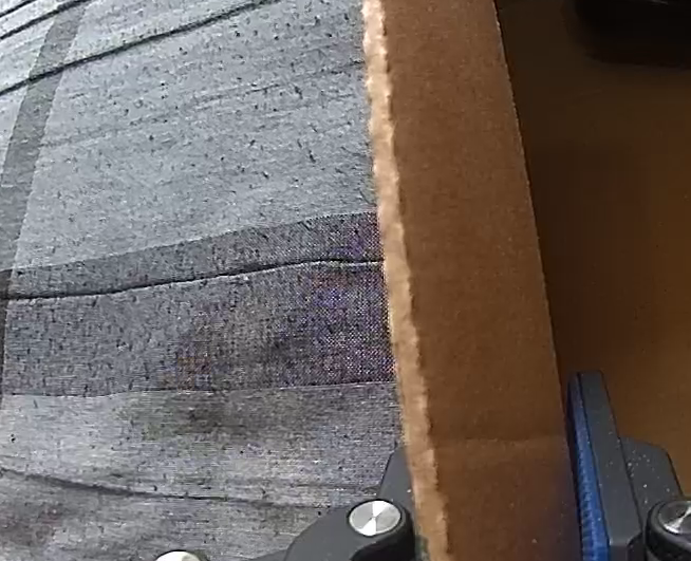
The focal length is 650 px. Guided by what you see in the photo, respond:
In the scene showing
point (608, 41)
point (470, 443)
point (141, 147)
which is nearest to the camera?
point (470, 443)

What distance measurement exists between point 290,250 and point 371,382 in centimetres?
5.3

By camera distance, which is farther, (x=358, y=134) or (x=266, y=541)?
(x=358, y=134)

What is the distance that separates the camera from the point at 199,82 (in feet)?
0.841

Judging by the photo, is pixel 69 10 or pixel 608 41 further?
pixel 69 10

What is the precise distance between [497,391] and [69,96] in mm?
282

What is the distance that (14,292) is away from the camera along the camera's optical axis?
26.2 cm

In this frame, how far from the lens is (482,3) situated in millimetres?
119

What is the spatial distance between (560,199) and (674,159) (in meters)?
0.035

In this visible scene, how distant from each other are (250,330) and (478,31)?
12.5cm

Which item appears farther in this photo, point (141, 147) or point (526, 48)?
point (141, 147)

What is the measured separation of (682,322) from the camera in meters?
0.151

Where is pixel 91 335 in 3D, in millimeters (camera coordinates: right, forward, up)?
(-98, 236, -22)

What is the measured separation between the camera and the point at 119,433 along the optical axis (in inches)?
8.48

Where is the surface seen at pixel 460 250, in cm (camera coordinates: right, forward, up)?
(1.5, 8.4, 0.4)

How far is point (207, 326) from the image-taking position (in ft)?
0.702

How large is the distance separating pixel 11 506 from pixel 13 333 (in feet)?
0.233

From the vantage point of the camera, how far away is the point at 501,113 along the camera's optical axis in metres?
0.110

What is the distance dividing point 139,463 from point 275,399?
2.27 inches

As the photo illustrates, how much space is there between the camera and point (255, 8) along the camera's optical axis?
259mm

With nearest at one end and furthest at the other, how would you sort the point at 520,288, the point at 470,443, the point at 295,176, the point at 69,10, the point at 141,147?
the point at 470,443 → the point at 520,288 → the point at 295,176 → the point at 141,147 → the point at 69,10

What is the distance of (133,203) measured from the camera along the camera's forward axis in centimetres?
24.9

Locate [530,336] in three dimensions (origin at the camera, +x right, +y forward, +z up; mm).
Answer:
(28, 95, -9)
